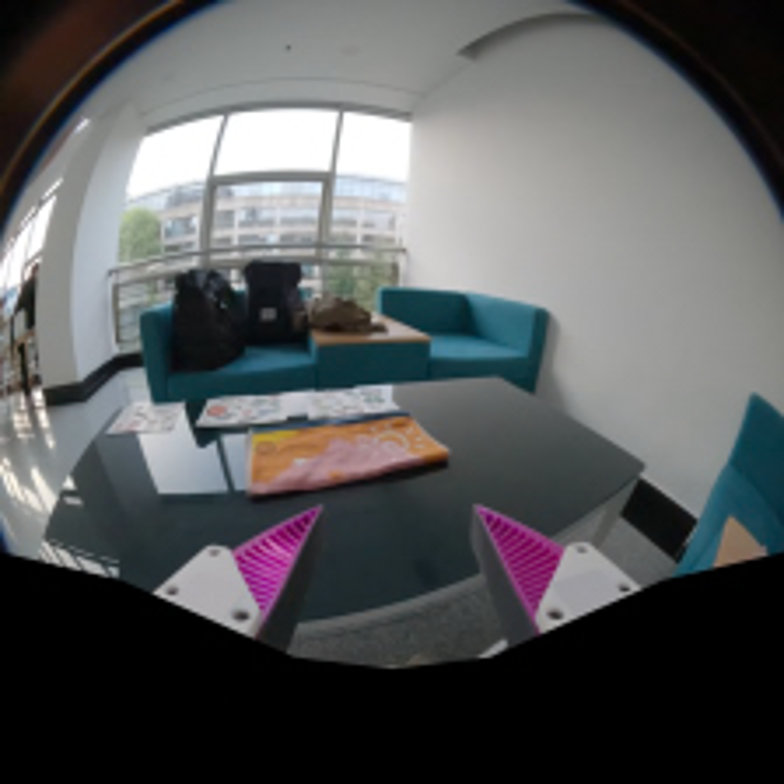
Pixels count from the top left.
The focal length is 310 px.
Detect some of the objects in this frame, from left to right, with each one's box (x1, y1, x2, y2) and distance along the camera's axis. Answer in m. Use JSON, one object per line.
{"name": "white printed paper", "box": [108, 402, 186, 434], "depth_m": 0.565}
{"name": "teal sofa", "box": [140, 304, 315, 402], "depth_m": 1.083}
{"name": "black backpack", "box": [172, 270, 245, 371], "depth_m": 0.957}
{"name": "white printed paper", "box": [196, 396, 287, 427], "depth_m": 0.651}
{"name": "black backpack", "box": [245, 259, 308, 346], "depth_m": 1.374}
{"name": "orange folded cloth", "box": [248, 416, 448, 494], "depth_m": 0.514}
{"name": "brown bag", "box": [308, 294, 385, 332], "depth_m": 1.177}
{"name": "white printed paper", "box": [308, 385, 399, 420], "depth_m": 0.762}
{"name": "wooden side table", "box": [312, 315, 430, 388], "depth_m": 1.196}
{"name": "teal sofa", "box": [378, 287, 550, 392], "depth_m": 1.934}

